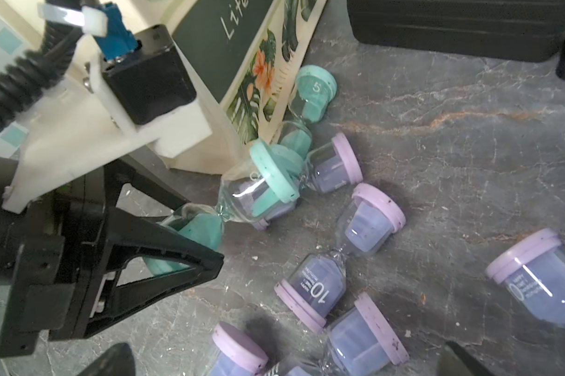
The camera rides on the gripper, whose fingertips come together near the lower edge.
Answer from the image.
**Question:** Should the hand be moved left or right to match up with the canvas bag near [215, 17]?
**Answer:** Left, I think.

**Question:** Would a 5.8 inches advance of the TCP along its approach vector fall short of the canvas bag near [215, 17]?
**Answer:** Yes

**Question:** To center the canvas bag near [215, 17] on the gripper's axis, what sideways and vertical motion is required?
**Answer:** Go 2.2 inches to the left and 3.6 inches up.

